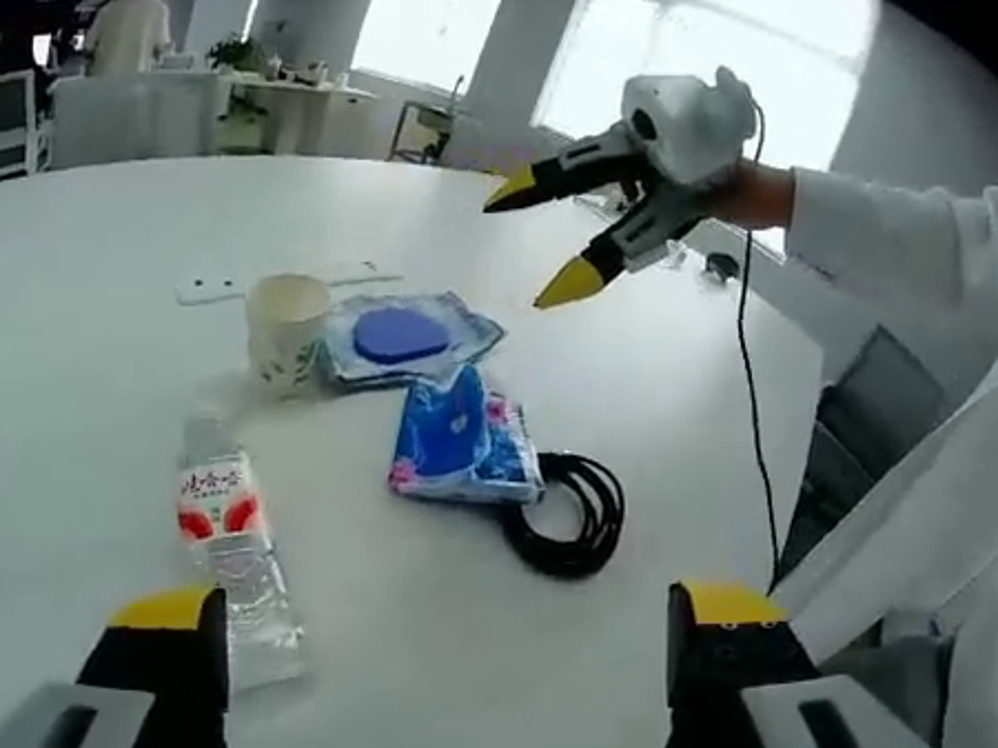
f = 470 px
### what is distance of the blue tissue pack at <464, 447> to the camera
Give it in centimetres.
About 35.4 centimetres

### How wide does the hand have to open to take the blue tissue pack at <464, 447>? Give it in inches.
About 4.2 inches

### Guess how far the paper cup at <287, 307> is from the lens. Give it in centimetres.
About 33.8 centimetres

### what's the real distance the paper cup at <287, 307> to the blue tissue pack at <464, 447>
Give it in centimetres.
About 17.2 centimetres

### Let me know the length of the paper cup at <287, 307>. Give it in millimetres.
About 100 millimetres

